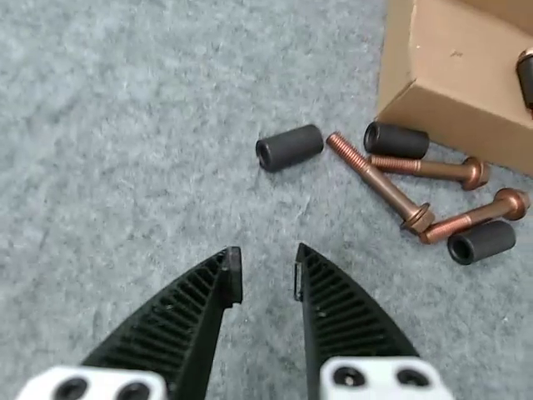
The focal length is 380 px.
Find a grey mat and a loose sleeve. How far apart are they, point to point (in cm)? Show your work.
Grey mat: pixel (126, 126), depth: about 21.9 cm
Loose sleeve: pixel (289, 147), depth: about 21.1 cm
Gap in the image plane: about 9.4 cm
Depth gap = 21.9 - 21.1 = 0.8 cm
Total distance = sqrt(gap in the image plane^2 + depth gap^2) = sqrt(9.4^2 + 0.8^2) = 9.4 cm
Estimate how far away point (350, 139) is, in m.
0.237
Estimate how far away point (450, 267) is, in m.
0.214
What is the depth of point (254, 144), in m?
0.227
